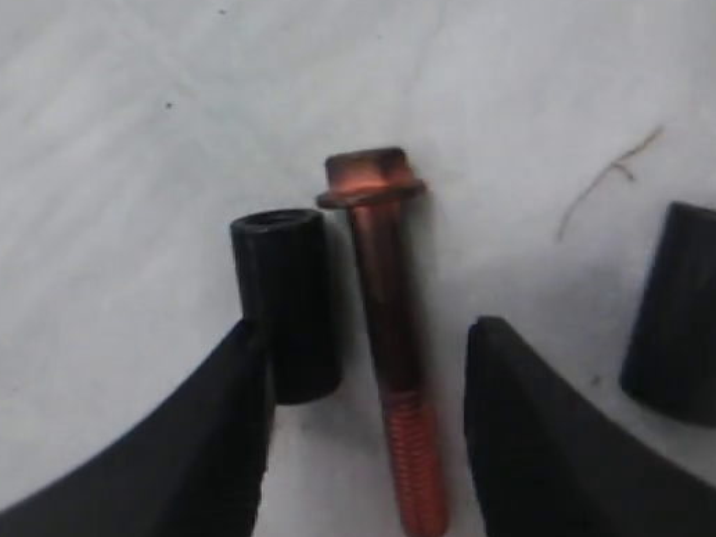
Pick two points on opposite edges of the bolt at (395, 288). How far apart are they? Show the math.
True size ≈ 7.0 cm
Opposite edges: (360, 151), (448, 492)
Apparent size = √((448 - 360)² + (492 - 151)²) = 352 px
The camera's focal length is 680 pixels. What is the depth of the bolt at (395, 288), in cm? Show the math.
Distance = focal length · true size / apparent size = 680 · 7.0 / 352 = 13.5 cm
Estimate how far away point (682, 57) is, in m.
0.12
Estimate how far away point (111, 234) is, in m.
0.15
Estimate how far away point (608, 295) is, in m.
0.13
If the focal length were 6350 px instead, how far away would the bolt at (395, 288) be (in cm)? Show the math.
Distance = focal length · true size / apparent size = 6350 · 7.0 / 352 = 126.3 cm
